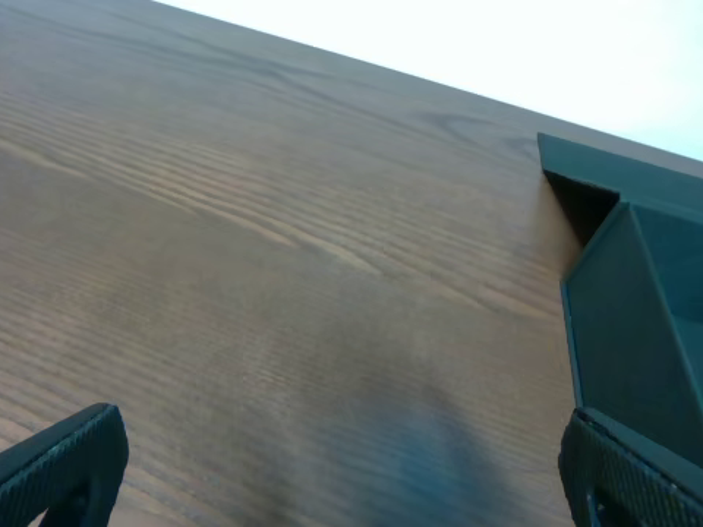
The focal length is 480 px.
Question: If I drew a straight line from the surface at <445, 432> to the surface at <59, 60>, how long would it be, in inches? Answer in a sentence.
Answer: The real-world distance between the surface at <445, 432> and the surface at <59, 60> is approximately 18.8 in.

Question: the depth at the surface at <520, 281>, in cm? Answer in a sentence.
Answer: The camera sees the surface at <520, 281> at a depth of 34.7 cm.

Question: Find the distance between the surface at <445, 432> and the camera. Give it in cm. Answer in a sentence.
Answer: The range from the camera to the surface at <445, 432> is 25.1 cm.

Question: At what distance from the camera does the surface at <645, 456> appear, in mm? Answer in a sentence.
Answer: The depth of the surface at <645, 456> is 73 mm.

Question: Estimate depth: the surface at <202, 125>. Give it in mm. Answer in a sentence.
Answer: From the lens, the surface at <202, 125> is about 414 mm away.

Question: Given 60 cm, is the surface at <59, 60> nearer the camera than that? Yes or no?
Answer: yes

